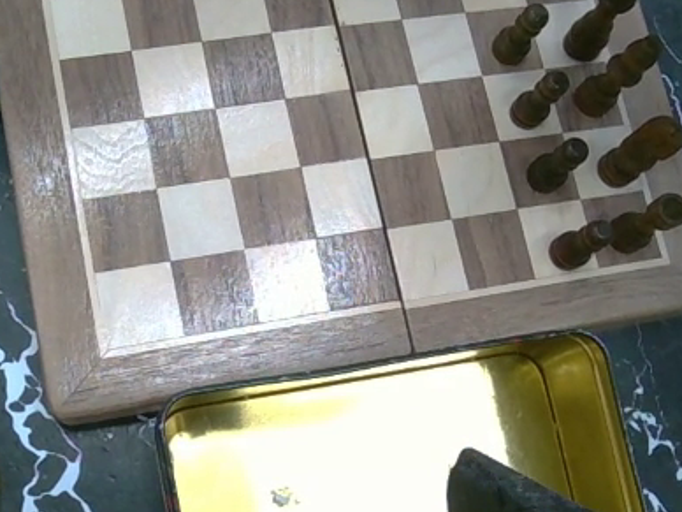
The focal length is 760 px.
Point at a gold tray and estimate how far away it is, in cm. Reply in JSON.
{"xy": [306, 460], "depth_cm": 31.2}
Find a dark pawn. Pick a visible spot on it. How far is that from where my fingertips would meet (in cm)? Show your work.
Where the fingertips would meet: at (222, 462), depth ≈ 14.9 cm
Dark pawn: at (551, 169), depth ≈ 30.9 cm
Forward = object depth - fingertip depth = 30.9 - 14.9 = 16.0 cm
Right of the fingertips ≈ 13.2 cm
Down from the fingertips ≈ -10.0 cm
Total distance = √(forward² + right² + down²) = √(16.0² + 13.2² + (-10.0)²) = 23.0 cm
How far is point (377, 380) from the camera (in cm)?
32.0
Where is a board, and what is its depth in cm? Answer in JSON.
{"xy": [287, 222], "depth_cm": 30.6}
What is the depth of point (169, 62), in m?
0.313
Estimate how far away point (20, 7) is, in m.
0.311
